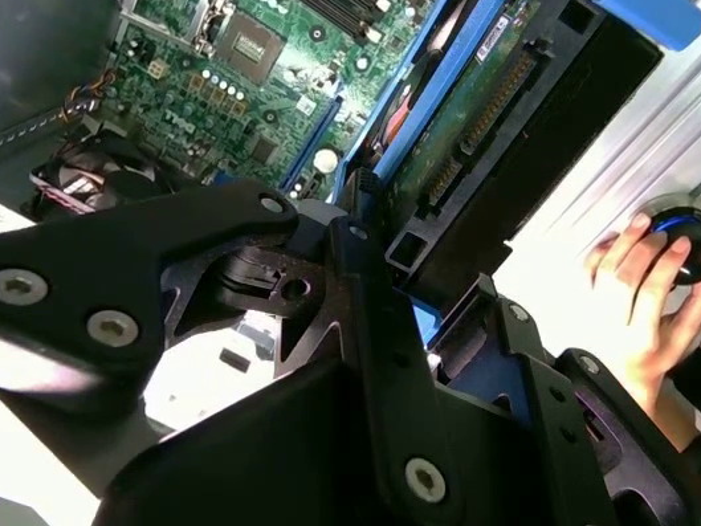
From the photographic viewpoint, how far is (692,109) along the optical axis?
398 mm

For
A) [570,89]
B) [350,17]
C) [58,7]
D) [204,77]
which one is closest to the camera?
[570,89]

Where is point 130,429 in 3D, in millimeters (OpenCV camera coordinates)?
(-29, 22, 70)

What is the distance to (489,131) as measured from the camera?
0.124 metres

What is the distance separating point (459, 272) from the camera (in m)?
0.142

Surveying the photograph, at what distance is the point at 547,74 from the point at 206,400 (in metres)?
0.608

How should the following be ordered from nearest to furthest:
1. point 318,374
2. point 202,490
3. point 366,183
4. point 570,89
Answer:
point 202,490, point 318,374, point 570,89, point 366,183

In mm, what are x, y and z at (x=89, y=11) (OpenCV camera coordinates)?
(-175, -169, 354)

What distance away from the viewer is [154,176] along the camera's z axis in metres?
0.384

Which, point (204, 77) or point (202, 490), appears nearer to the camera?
point (202, 490)

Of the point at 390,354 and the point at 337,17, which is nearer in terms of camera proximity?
the point at 390,354

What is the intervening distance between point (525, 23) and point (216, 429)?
0.105 meters

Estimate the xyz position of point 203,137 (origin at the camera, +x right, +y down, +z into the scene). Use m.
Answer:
(-0.122, -0.105, 0.440)

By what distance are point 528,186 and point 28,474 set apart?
114 mm

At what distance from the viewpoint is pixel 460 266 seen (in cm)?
14.1

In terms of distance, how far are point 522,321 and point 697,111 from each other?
1.253ft

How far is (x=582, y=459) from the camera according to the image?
8.3cm

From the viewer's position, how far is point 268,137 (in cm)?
43.3

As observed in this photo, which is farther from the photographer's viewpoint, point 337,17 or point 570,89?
point 337,17

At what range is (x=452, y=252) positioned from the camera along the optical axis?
0.456 ft

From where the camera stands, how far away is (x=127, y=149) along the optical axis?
391 mm

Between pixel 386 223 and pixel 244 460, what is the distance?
9.3cm

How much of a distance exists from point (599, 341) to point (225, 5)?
42.7 centimetres
